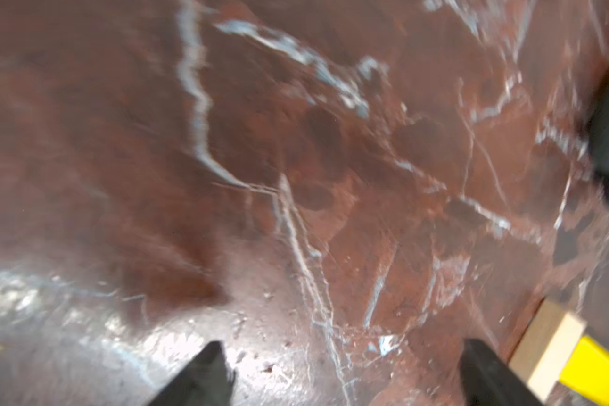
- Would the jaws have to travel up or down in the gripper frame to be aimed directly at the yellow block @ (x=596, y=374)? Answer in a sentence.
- Move down.
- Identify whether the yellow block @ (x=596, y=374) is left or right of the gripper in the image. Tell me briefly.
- Right, judging by the image.
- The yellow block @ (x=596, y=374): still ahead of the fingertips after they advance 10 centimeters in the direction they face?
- no
